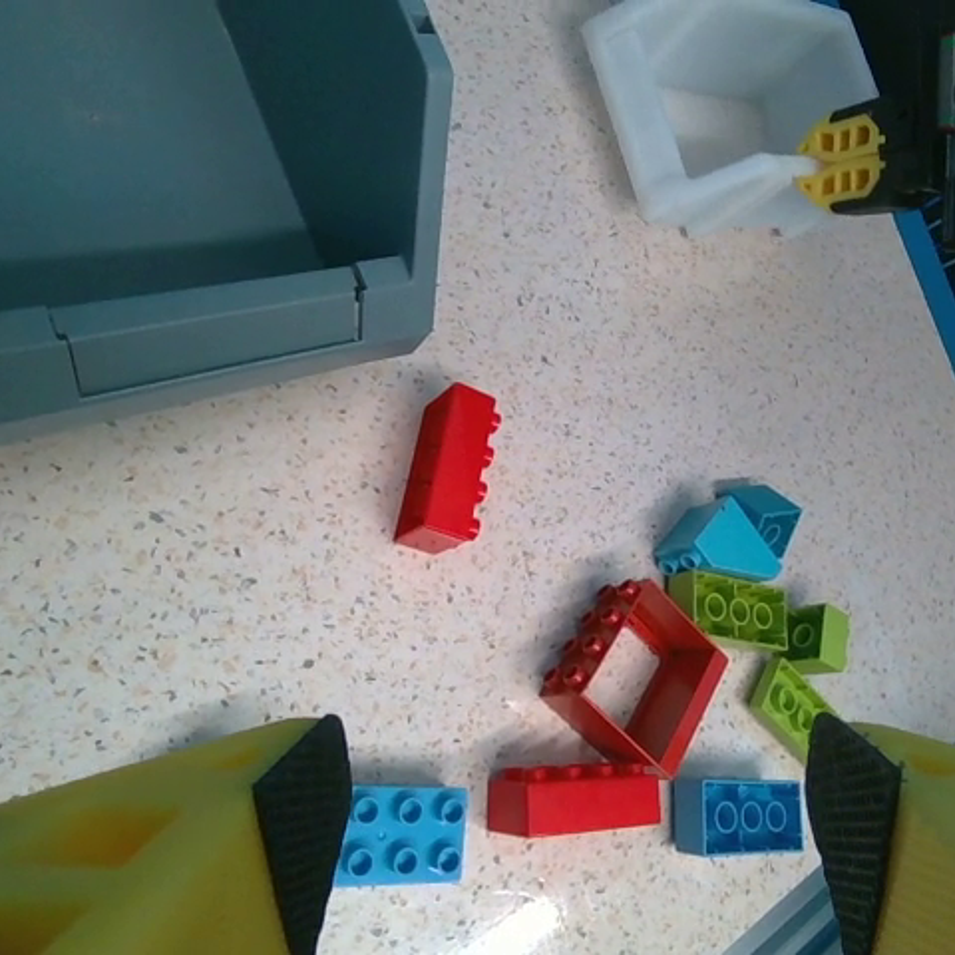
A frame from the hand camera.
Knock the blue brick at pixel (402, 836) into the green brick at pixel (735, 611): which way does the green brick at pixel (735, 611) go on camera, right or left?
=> Right.
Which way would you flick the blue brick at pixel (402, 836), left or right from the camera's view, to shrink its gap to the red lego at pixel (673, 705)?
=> Right.
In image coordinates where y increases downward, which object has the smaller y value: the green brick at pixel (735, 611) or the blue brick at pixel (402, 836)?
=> The green brick.
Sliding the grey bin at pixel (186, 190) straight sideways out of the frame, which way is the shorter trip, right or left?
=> Left.
